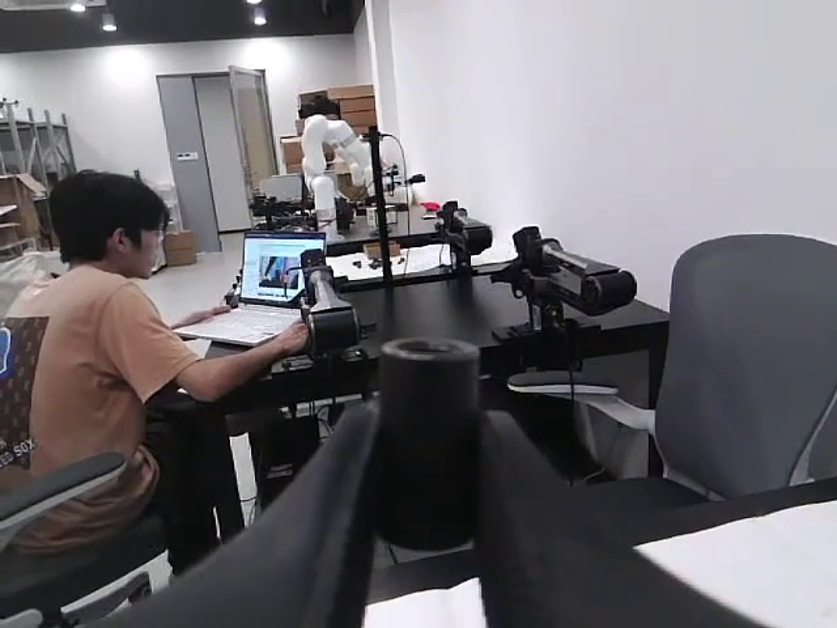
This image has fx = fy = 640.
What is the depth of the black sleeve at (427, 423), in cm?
10.9
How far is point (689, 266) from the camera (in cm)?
137.8
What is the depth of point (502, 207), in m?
2.665
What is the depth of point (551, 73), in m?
2.035
